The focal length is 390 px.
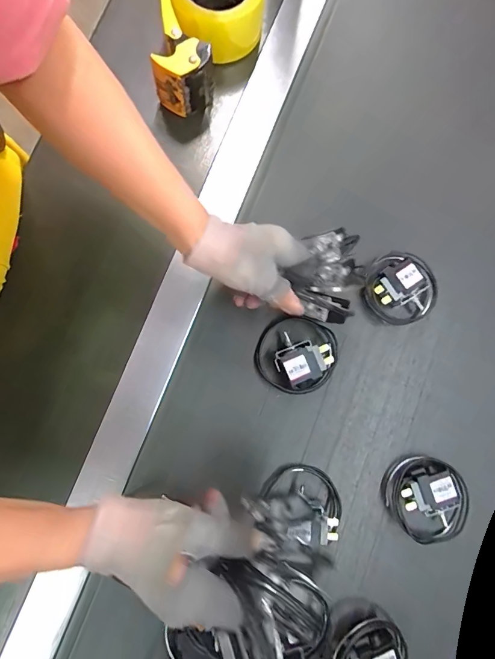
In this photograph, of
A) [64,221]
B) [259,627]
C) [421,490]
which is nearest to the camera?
[259,627]

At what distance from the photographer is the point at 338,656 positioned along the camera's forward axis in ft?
1.248

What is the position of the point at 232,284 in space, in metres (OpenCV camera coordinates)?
(-0.014, -0.041, 0.351)

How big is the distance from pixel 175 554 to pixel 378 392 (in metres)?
0.279

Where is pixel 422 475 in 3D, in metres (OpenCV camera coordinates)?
(0.184, 0.154, 0.406)

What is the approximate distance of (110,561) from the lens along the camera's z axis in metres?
0.256

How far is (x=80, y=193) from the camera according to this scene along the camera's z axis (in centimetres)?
49.8

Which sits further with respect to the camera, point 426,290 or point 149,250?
point 149,250

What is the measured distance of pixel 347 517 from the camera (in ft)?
1.371

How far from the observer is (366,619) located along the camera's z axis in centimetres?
40.0

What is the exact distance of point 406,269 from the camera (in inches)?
16.82

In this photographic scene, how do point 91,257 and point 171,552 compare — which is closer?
point 171,552

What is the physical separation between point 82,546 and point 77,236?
15.12 inches

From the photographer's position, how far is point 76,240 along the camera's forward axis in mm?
505

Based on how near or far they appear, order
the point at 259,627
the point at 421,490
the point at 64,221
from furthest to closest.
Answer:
1. the point at 64,221
2. the point at 421,490
3. the point at 259,627

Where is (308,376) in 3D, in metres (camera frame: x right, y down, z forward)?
(0.063, 0.050, 0.404)

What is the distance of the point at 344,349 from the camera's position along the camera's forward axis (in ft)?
1.449

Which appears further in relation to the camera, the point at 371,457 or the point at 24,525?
the point at 371,457

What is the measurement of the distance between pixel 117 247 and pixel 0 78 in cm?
27.3

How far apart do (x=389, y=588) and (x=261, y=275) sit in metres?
0.365

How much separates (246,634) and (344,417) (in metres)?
0.231

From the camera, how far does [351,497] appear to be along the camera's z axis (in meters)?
0.421

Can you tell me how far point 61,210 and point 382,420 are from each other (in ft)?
1.546
